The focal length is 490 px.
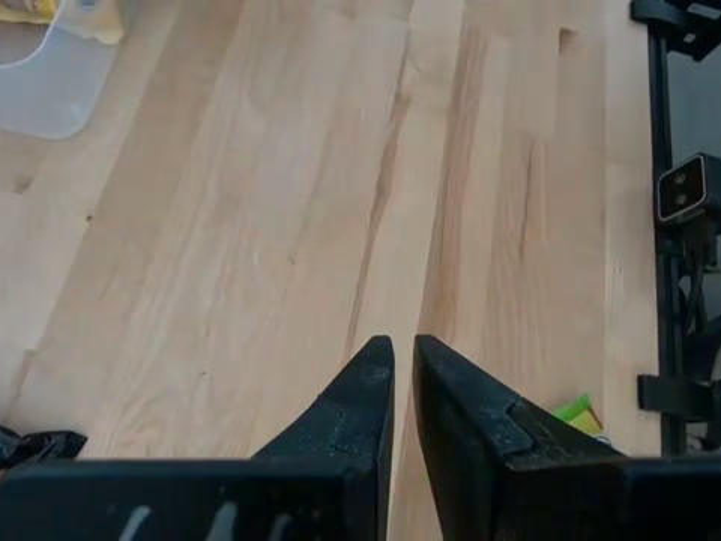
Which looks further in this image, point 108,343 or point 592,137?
point 592,137

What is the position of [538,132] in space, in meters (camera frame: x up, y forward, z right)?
(0.116, 0.411, 0.151)

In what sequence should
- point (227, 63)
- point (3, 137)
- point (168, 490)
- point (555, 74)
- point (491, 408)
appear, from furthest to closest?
point (555, 74) > point (227, 63) > point (3, 137) > point (491, 408) > point (168, 490)

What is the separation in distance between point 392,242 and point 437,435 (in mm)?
275

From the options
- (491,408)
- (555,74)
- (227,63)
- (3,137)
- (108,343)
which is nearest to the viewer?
(491,408)

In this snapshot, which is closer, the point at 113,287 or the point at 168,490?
the point at 168,490

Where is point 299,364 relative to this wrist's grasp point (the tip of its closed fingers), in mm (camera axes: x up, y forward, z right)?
(-41, 207, -50)

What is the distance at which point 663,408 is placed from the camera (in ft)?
1.125

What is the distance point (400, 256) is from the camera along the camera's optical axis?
0.352m

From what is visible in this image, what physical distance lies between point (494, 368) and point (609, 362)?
0.090 metres

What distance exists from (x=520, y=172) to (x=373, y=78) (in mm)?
143

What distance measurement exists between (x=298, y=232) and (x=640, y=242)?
275mm

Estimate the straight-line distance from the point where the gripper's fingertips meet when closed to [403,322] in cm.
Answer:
22.8

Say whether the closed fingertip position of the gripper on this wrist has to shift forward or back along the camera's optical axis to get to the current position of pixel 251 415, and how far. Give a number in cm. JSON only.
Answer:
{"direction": "forward", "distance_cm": 19.2}

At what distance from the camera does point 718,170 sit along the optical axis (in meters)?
0.362

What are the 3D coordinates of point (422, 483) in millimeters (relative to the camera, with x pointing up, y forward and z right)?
(-134, 304, 39)

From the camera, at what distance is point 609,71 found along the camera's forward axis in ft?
1.472

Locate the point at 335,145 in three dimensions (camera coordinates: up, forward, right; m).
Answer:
(0.096, 0.375, -0.019)

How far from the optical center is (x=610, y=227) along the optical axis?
1.283 ft

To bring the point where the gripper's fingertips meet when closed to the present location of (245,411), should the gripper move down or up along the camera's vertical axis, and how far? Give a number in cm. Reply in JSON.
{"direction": "down", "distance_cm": 6.7}

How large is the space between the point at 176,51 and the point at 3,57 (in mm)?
121

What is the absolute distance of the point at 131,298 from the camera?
31.3cm

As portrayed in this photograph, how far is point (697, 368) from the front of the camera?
0.362 metres

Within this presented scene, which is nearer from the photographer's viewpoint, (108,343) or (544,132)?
(108,343)

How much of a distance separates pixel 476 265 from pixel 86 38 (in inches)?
13.16

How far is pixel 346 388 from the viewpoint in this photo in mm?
77

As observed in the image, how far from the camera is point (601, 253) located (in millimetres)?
382
